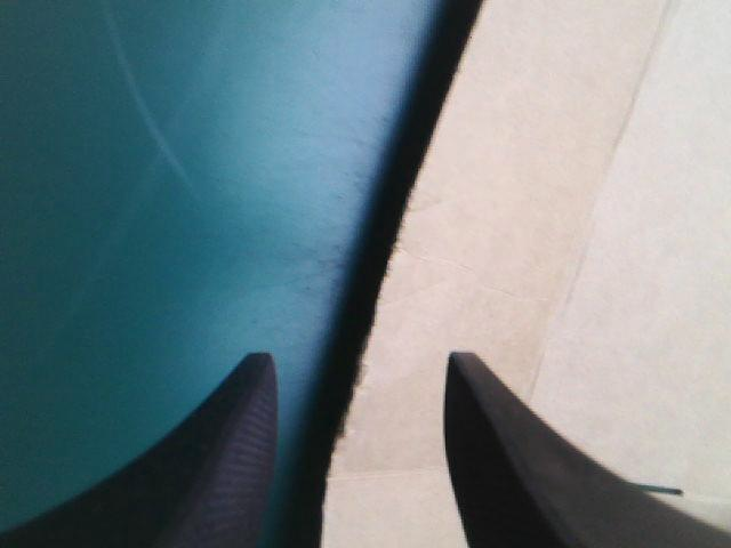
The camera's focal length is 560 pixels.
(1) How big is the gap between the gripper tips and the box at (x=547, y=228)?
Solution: 16.8 centimetres
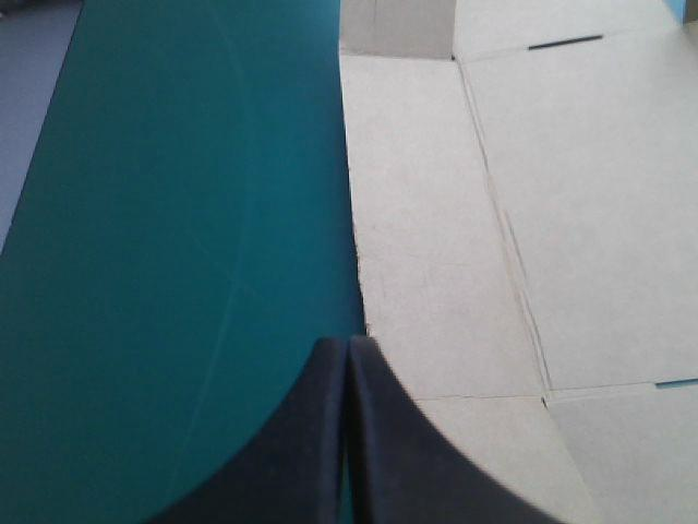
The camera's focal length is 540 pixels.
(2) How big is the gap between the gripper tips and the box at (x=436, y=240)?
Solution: 25.4 centimetres
